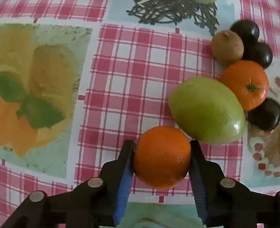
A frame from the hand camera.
Who is nearer to the camera, the green mango at (207, 114) or the checked desk at (123, 60)? -> green mango
Depth reading at point (97, 41) in centimetres? Number only. -> 14.1
What depth does the camera see the brown kiwi at (228, 47) at in centimetres? Number only. -> 12.5
What distance is point (219, 51) from the camera at in centimetres? Number only. -> 13.0
Guess how far point (24, 186) is from the lens. Report lengths in centimetres. Number only. -> 12.2
How far does the camera sit from point (251, 45) in centimetres? Number only. -> 12.5
What is the depth value of point (60, 61) in centimetres? Number only. -> 13.7
